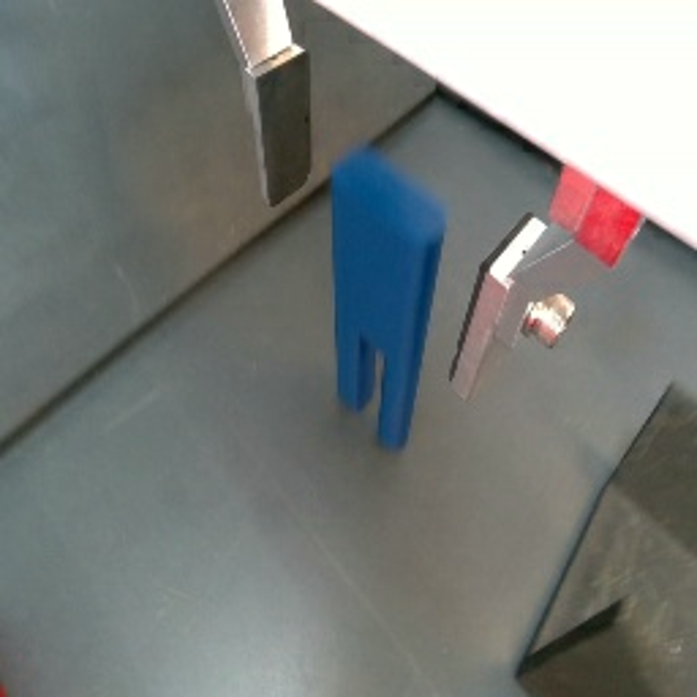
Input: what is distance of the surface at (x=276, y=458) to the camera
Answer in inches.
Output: 7.9 in
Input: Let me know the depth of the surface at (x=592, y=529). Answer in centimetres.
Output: 17.7 cm
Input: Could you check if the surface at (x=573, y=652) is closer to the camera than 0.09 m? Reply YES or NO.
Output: NO
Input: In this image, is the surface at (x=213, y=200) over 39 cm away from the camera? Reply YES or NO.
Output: NO
